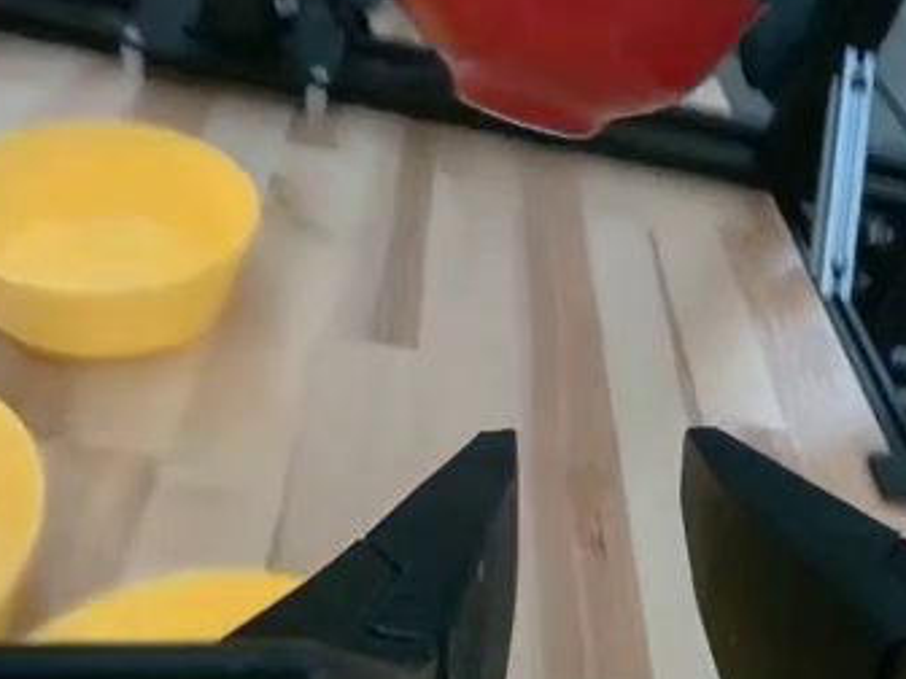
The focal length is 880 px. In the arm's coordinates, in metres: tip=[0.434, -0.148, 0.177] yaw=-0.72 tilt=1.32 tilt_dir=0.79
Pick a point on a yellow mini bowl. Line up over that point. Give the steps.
Yellow mini bowl: at (190, 607)
Spot straight below the gripper: below the image
Gap right in the image ≈ -0.074 m
Gap up in the image ≈ 0.068 m
Image right, in the arm's axes = (cos(yaw), sin(yaw)) = (cos(-0.72), sin(-0.72)) = (0.752, -0.659)
Image up, in the arm's axes = (-sin(yaw), cos(yaw)) = (0.659, 0.752)
Move = gap right × image right + gap up × image up = -0.074 × (0.752, -0.659) + 0.068 × (0.659, 0.752) = (-0.011, 0.100) m
Target = tip + move = (0.434, -0.148) + (-0.011, 0.100) = (0.423, -0.048) m
Length of the move = √((-0.011)² + 0.100²) = 0.101 m
Lined up to begin with (within 0.02 m)? 0.101 ≥ 0.02, so no
